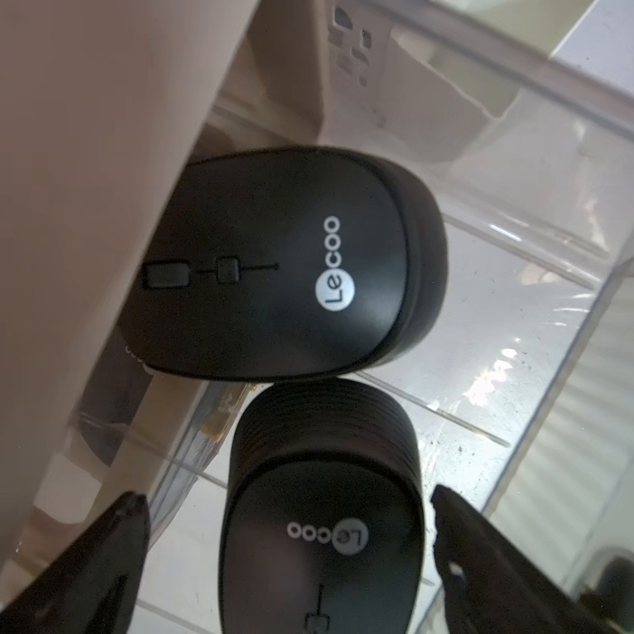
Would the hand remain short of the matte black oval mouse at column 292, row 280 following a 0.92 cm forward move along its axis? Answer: yes
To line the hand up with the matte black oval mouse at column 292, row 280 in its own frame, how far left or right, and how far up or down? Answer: right 0.2 cm / up 5.4 cm
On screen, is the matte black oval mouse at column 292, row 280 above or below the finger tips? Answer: above
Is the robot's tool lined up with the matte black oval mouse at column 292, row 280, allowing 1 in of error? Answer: no
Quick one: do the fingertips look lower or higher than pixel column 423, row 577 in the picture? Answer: higher
